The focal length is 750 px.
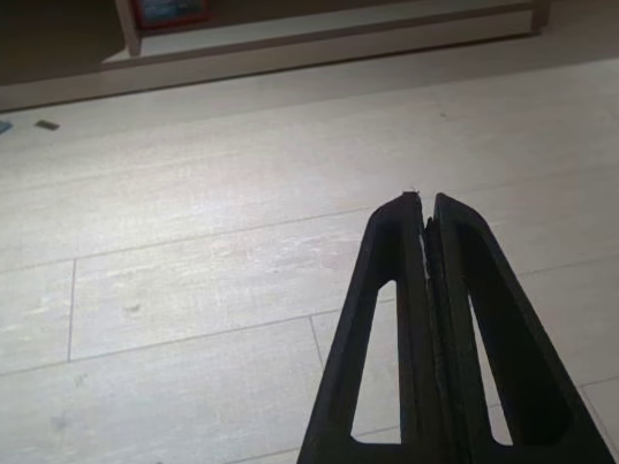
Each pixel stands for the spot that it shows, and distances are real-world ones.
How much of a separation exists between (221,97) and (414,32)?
0.40 meters

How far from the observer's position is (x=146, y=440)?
87.9cm

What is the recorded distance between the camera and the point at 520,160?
122.1 centimetres

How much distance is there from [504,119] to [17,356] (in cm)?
87.0

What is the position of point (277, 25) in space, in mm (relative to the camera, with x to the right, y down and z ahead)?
(-57, -399, 1467)

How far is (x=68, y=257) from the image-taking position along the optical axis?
1123 millimetres

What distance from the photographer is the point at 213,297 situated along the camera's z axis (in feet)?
3.41

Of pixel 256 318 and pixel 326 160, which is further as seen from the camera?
pixel 326 160

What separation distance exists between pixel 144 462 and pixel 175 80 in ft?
2.65

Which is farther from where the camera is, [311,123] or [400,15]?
[400,15]

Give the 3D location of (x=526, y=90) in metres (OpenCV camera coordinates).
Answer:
(0.408, -0.266, 1.383)

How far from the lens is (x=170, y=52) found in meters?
1.42

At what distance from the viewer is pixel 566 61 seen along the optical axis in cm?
144.5

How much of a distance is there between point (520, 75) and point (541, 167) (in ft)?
0.95

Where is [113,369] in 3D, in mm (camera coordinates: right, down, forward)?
(-244, 173, 962)

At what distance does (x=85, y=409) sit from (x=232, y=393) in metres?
0.18

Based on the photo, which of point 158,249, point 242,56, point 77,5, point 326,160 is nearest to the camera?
point 158,249

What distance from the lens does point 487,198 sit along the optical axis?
44.81 inches

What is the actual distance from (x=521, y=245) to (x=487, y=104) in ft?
1.26

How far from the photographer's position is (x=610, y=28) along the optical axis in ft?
5.04

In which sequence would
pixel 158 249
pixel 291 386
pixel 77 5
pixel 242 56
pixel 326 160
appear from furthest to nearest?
pixel 77 5 → pixel 242 56 → pixel 326 160 → pixel 158 249 → pixel 291 386

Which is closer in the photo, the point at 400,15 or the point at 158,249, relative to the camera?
the point at 158,249

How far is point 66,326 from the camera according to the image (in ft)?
3.35
